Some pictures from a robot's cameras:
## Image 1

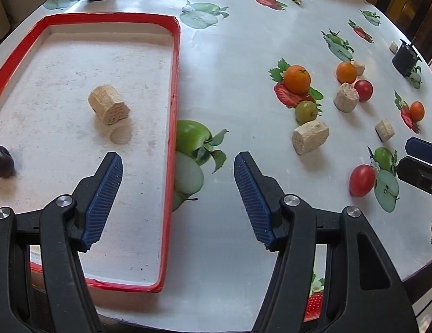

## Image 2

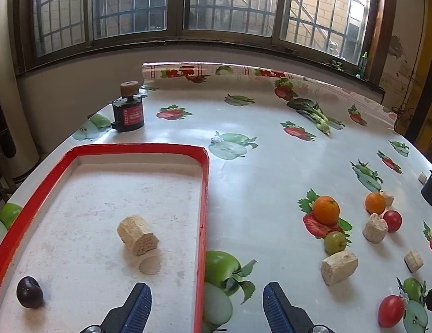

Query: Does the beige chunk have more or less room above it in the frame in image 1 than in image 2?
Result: less
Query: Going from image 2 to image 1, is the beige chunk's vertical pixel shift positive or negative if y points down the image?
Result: negative
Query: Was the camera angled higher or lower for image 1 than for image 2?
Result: lower
